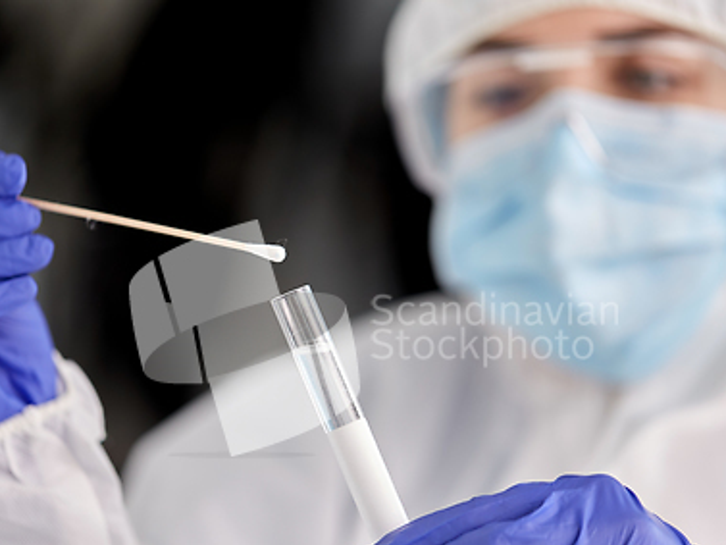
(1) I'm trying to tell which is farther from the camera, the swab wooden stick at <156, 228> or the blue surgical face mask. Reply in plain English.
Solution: The blue surgical face mask lies farther out.
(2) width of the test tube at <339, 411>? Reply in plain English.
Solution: I'd put it at 0.014 m.
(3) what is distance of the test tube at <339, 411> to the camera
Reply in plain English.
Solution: The test tube at <339, 411> sits about 0.364 m away.
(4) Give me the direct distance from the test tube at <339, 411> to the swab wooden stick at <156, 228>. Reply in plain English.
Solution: 0.093 m
